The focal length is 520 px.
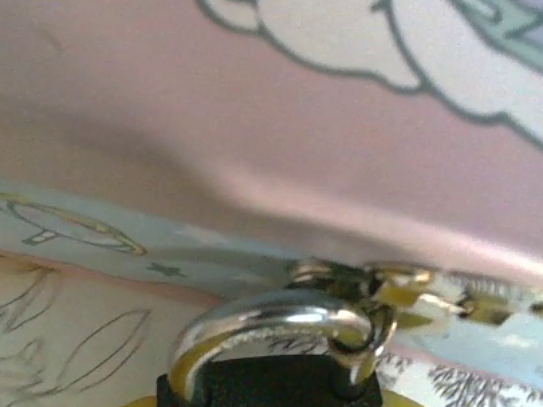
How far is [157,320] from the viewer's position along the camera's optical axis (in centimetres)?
10.1

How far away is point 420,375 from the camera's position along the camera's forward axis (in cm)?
11.2

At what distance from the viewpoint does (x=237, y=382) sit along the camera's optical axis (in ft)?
0.252

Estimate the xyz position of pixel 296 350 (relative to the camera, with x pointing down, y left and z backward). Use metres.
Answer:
(0.030, -0.005, -0.105)

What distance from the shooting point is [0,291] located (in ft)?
0.313

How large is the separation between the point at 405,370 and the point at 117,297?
0.205 feet

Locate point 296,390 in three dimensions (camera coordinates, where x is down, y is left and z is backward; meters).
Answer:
(0.028, -0.004, -0.077)

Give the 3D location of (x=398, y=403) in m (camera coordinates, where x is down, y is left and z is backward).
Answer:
(0.033, -0.021, -0.084)

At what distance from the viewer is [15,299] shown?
96mm

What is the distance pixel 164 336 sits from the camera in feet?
0.329

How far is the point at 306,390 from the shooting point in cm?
7.7

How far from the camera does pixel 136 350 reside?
0.098 metres

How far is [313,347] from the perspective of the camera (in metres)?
0.106
